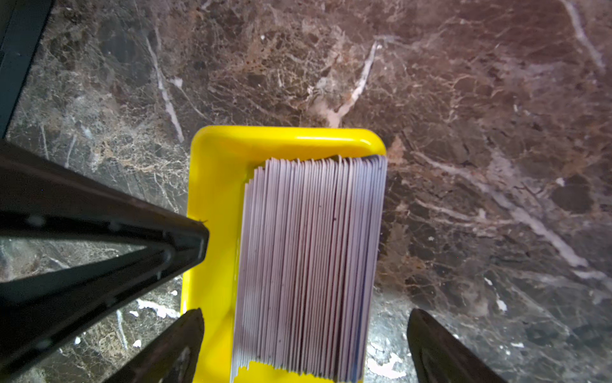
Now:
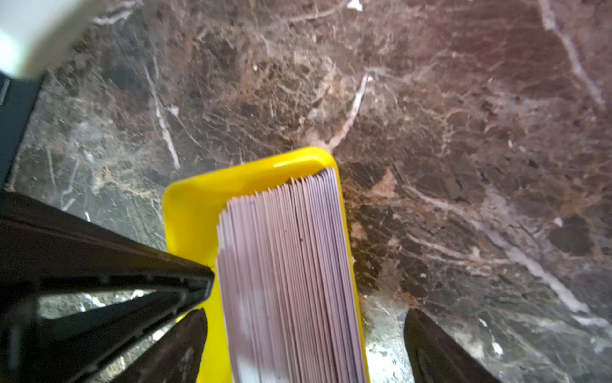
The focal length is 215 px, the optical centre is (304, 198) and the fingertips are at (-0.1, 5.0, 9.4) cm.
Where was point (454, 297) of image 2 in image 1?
[460, 258]
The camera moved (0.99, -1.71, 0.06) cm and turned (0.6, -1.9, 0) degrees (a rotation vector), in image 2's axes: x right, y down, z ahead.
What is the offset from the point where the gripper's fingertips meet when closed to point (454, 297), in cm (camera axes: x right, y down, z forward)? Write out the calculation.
Same point in image 1: (460, 258)
Lens distortion: small
Without the rotation = (460, 258) rotated by (-0.6, 1.9, 0) degrees = (472, 262)
Shift in y = 262 − 297 = -35 px
Pixels from centre = 262 − 198 = 64 px
Depth = (focal length × move down − pixels from centre × move ahead) / shift = (215 × (-1.71) − 64 × 0.06) / (-35) = (-367.65 − 3.84) / (-35) = -371.49 / (-35) = 10.6 cm
Right of the camera ≈ 7.4 cm
Down from the camera ≈ 4.5 cm
Offset = (right, down, depth) − fingertips = (7.4, 4.5, 10.6) − (-0.1, 5.0, 9.4) = (7.5, -0.5, 1.2) cm
Would closing now pinch that exact spot? no
